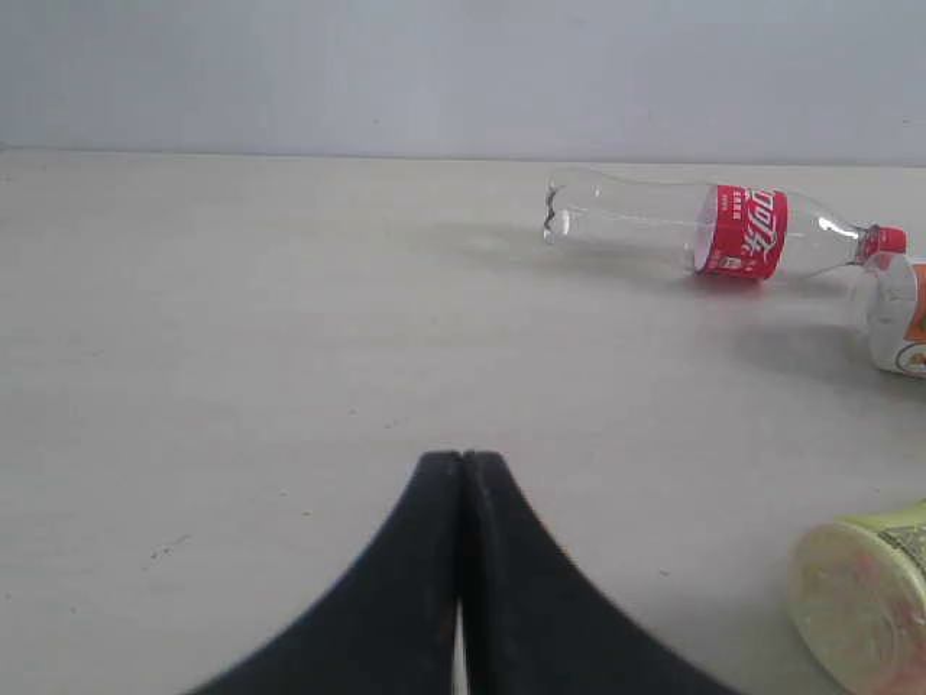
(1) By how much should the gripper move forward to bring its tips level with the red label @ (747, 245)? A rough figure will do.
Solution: The red label @ (747, 245) is 36 centimetres ahead.
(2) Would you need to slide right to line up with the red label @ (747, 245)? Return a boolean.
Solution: True
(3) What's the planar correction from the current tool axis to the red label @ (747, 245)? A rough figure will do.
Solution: The gripper should go 19 centimetres to the right and 5 centimetres down.
